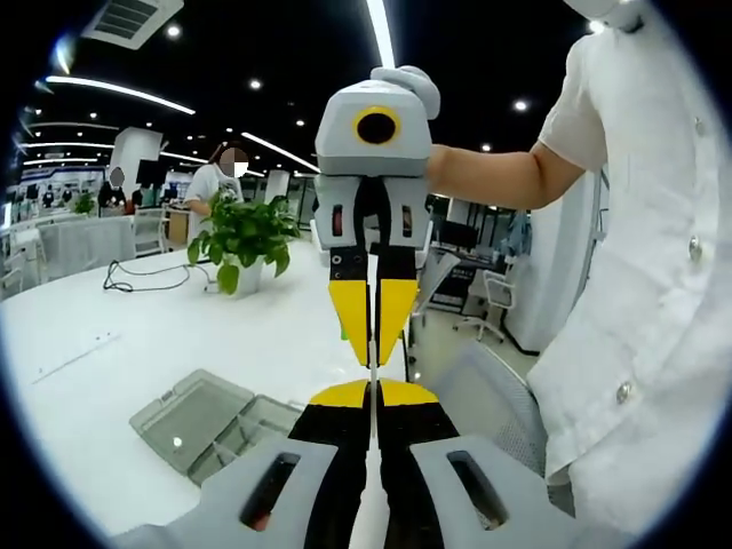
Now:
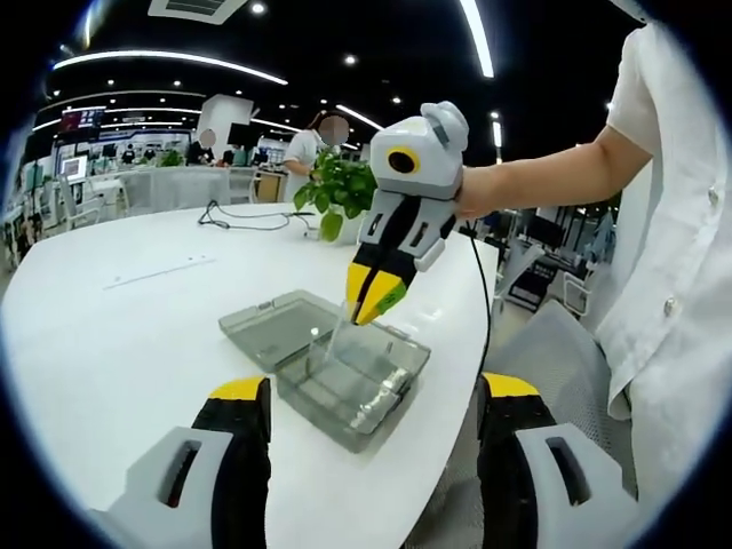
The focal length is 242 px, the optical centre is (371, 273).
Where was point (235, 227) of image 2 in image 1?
[137, 289]
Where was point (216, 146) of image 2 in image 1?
[126, 186]
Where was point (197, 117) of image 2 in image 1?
[110, 152]
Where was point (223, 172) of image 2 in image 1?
[128, 219]
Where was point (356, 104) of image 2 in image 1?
[260, 130]
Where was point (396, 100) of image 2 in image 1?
[300, 122]
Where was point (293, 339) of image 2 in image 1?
[201, 433]
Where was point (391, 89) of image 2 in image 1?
[296, 112]
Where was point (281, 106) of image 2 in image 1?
[189, 138]
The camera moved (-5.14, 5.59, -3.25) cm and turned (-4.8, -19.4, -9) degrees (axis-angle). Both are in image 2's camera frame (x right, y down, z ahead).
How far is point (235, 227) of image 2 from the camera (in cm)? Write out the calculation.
Match in image 1: (137, 289)
Lens distortion: too large to triangulate
Depth by eye ≈ 71.3 cm
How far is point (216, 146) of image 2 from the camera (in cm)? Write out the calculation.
Match in image 1: (126, 186)
Lens distortion: too large to triangulate
Depth by eye ≈ 378.9 cm
